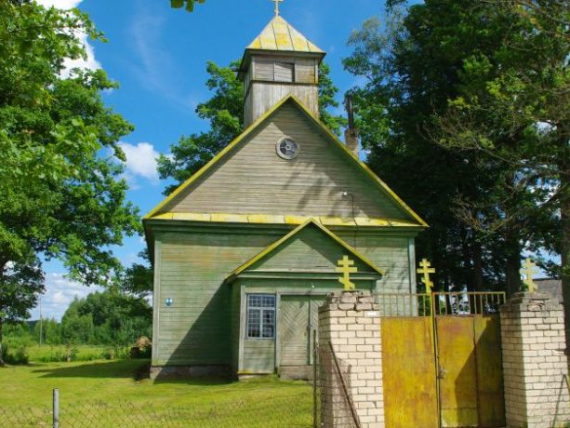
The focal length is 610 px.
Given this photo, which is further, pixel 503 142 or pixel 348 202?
pixel 503 142

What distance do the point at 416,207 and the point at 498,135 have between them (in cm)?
549

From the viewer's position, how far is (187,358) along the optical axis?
19.4m

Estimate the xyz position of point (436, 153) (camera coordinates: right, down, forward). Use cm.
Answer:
(695, -279, 2806)

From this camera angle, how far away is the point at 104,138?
1259 inches

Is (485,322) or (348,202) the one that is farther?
(348,202)

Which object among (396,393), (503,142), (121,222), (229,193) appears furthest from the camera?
(121,222)

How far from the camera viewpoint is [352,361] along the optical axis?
910 cm

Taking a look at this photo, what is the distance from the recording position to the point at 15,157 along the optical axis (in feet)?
29.2

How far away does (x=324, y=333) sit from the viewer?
938cm

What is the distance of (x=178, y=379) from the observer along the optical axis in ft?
62.3

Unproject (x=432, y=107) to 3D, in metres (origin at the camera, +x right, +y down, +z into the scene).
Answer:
(6.48, -4.67, 26.84)

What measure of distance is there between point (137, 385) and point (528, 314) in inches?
474

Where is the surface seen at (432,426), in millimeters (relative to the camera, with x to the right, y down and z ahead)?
(2291, 3292, 9485)

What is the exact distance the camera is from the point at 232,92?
3542cm

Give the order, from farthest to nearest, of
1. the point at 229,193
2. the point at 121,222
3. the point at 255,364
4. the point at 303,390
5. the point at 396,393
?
the point at 121,222 → the point at 229,193 → the point at 255,364 → the point at 303,390 → the point at 396,393

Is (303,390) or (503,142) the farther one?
(503,142)

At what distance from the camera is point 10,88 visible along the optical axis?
32.6 feet

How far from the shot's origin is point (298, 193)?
21394mm

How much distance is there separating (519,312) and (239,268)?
9720mm

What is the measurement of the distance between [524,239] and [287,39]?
13931mm

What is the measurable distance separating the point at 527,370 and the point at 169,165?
2934 cm

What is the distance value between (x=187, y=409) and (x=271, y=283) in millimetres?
6279
